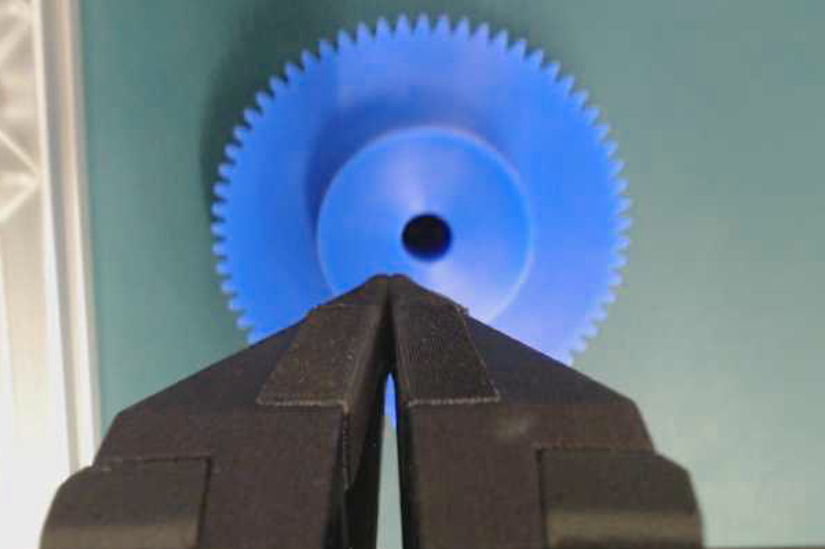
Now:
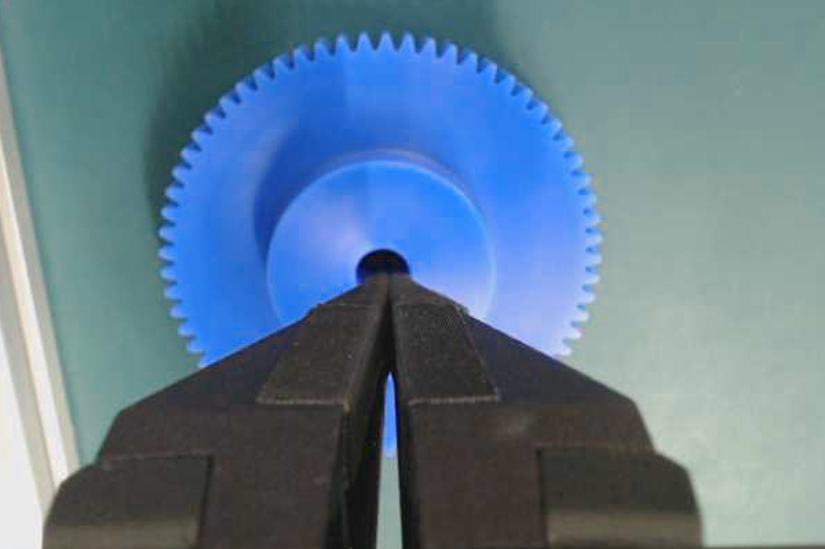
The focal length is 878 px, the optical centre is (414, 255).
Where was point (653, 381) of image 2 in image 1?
[670, 374]
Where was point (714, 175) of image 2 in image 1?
[729, 173]
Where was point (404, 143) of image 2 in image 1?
[449, 121]
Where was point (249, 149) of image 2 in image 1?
[303, 121]
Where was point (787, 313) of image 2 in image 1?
[796, 309]
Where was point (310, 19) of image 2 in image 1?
[362, 9]
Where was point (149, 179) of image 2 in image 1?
[198, 154]
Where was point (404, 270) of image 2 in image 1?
[444, 242]
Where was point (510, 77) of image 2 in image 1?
[549, 64]
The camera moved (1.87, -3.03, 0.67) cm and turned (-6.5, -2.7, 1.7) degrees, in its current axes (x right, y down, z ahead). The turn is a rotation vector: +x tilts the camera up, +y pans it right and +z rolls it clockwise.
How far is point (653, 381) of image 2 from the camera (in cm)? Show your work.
Match in image 1: (670, 374)
Lens distortion: small
With the camera's turn undone = (670, 374) rotated by (6.5, 2.7, -1.7) degrees = (715, 266)
Shift in y = 266 − 381 = -115 px
Pixels from centre = 266 − 255 = 11 px
Depth = (focal length × move down − pixels from centre × move ahead) ÷ shift = (878 × (-3.03) − 11 × 0.67) ÷ (-115) = (-2660.34 − 7.37) ÷ (-115) = -2667.71 ÷ (-115) = 23.2 cm
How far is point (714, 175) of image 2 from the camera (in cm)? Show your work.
Match in image 1: (729, 173)
Lens distortion: small
With the camera's turn undone = (729, 173) rotated by (6.5, 2.7, -1.7) degrees = (779, 58)
Shift in y = 58 − 175 = -117 px
Pixels from centre = 58 − 255 = -197 px
Depth = (focal length × move down − pixels from centre × move ahead) ÷ shift = (878 × (-3.03) − (-197) × 0.67) ÷ (-117) = (-2660.34 − (-131.99)) ÷ (-117) = -2528.35 ÷ (-117) = 21.6 cm
